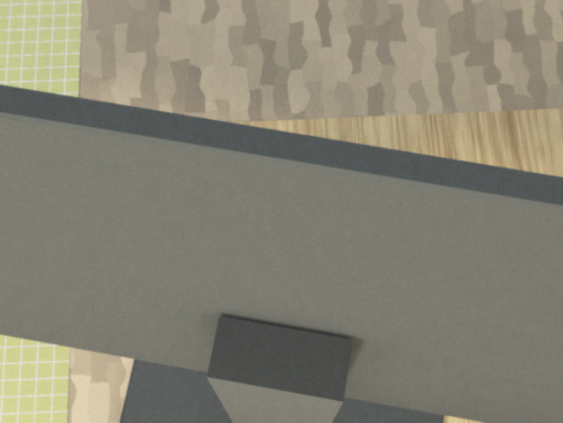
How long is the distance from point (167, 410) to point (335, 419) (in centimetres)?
11.6

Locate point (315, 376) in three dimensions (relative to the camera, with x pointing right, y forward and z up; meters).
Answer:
(0.013, 0.354, -0.066)

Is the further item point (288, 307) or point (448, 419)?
point (448, 419)

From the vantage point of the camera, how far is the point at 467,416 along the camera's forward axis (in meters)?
0.52

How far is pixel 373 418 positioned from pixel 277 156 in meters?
0.45

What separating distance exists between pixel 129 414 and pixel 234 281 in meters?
0.34

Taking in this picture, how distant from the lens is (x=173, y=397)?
0.62 m

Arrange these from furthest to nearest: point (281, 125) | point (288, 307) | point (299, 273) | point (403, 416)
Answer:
point (281, 125), point (403, 416), point (288, 307), point (299, 273)

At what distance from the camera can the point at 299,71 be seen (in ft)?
2.33

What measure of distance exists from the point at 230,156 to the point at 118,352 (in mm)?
363

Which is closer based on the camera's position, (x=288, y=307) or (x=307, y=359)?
(x=288, y=307)

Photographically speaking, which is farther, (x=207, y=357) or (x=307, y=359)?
(x=207, y=357)

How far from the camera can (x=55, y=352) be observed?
1346 mm

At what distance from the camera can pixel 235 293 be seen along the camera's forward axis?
0.32 metres

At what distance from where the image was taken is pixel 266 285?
0.30 m

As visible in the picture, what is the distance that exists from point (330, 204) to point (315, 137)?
2.3 cm

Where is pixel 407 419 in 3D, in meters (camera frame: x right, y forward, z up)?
(0.087, 0.612, -0.143)

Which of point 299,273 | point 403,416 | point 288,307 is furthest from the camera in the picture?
point 403,416

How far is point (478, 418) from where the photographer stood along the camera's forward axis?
52.1 cm

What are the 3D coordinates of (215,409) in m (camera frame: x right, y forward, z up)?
(-0.045, 0.615, -0.136)

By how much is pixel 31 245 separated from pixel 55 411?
3.529 ft

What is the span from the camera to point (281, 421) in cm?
47.6

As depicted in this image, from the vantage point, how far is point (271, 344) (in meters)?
0.36
